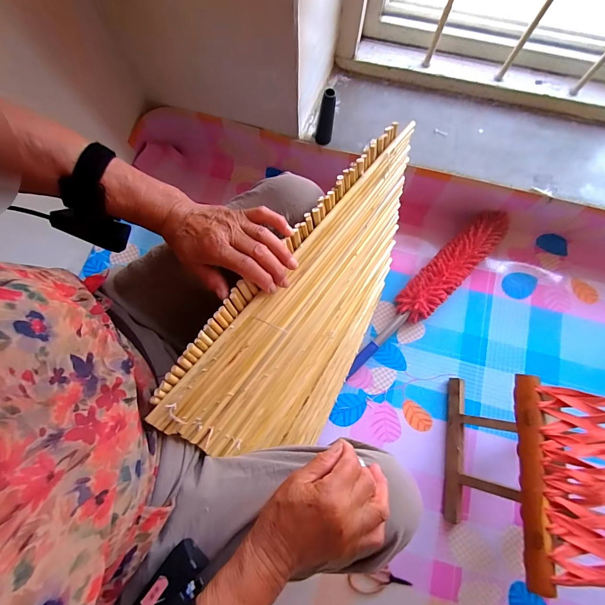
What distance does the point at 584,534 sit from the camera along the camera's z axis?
0.43 m

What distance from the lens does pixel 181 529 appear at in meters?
0.31

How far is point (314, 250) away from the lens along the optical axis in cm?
37.3

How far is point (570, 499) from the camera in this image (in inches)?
17.29

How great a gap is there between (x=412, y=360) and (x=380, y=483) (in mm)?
457

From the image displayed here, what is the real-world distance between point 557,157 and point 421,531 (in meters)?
0.83

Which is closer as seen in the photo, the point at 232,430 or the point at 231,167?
the point at 232,430

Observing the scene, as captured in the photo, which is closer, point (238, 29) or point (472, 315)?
point (238, 29)

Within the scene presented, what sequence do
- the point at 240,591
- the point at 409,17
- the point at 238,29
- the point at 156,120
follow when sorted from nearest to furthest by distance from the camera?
the point at 240,591, the point at 238,29, the point at 409,17, the point at 156,120

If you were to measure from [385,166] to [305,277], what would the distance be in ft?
0.60

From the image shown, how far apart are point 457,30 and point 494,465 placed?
3.003 feet

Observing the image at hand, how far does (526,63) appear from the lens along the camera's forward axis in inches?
26.17

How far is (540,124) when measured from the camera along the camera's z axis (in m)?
0.70

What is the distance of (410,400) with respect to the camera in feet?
2.32

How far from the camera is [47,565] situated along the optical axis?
0.606 ft

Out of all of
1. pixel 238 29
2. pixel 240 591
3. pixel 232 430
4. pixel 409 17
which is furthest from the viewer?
pixel 409 17

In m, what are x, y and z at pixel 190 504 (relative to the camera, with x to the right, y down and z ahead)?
(-0.112, 0.202, 0.317)

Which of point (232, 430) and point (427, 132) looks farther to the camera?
point (427, 132)

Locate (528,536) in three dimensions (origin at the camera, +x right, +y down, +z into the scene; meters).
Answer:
(0.310, 0.322, 0.436)

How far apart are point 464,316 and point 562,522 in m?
0.42

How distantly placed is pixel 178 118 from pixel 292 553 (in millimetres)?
880

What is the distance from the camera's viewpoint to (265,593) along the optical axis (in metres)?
0.26

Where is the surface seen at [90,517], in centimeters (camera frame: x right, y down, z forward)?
(-14.2, 14.4, 21.3)
